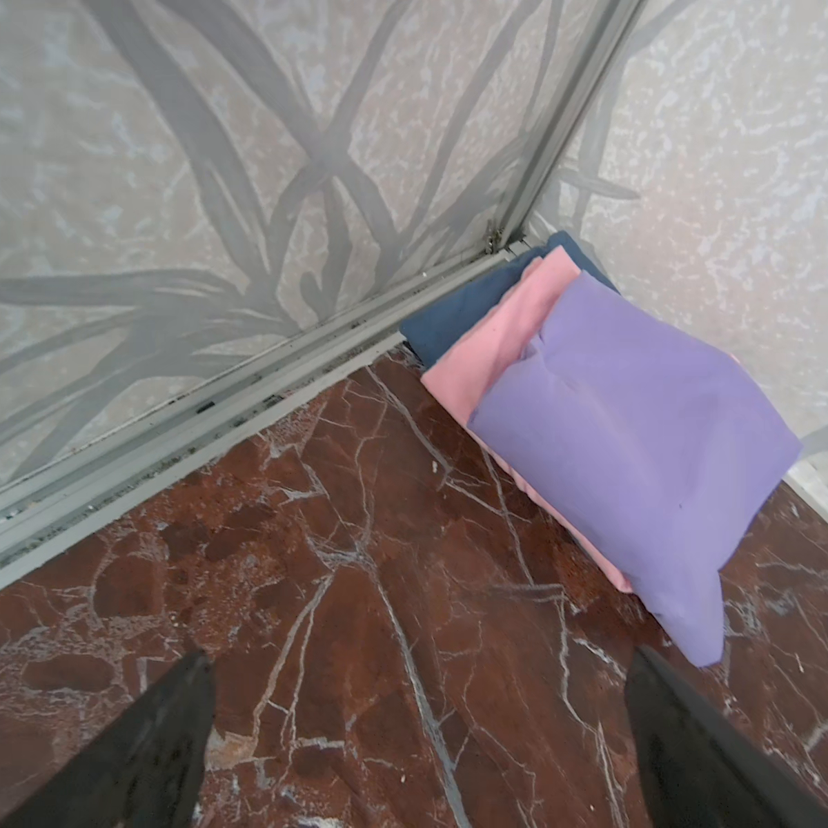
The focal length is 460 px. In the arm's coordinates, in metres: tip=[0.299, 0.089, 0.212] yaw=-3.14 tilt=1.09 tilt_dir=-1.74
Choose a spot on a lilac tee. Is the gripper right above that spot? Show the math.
Lilac tee: at (631, 444)
Where the gripper would land: (300, 724)
Error right in the picture: about 0.185 m
Error up in the picture: about 0.142 m
Picture right, in the arm's axes = (cos(yaw), sin(yaw)) = (cos(-3.14), sin(-3.14)) = (-1.000, -0.002)
Picture up, in the arm's axes = (-sin(yaw), cos(yaw)) = (0.002, -1.000)
Move = error right * picture right + error up * picture up = 0.185 * (-1.000, -0.002) + 0.142 * (0.002, -1.000) = (-0.185, -0.142) m
Target = tip + move = (0.299, 0.089) + (-0.185, -0.142) = (0.114, -0.053) m
Distance to move = sqrt((-0.185)^2 + (-0.142)^2) = 0.233 m
Lined up (within 0.02 m)? 0.233 >= 0.02, so no
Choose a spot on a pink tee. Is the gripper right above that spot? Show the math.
Pink tee: at (496, 357)
Where the gripper would land: (300, 724)
Error right in the picture: about 0.106 m
Error up in the picture: about 0.211 m
Picture right, in the arm's axes = (cos(yaw), sin(yaw)) = (cos(-3.14), sin(-3.14)) = (-1.000, -0.002)
Picture up, in the arm's axes = (-sin(yaw), cos(yaw)) = (0.002, -1.000)
Move = error right * picture right + error up * picture up = 0.106 * (-1.000, -0.002) + 0.211 * (0.002, -1.000) = (-0.106, -0.211) m
Target = tip + move = (0.299, 0.089) + (-0.106, -0.211) = (0.193, -0.122) m
Distance to move = sqrt((-0.106)^2 + (-0.211)^2) = 0.236 m
Lined up (within 0.02 m)? 0.236 >= 0.02, so no
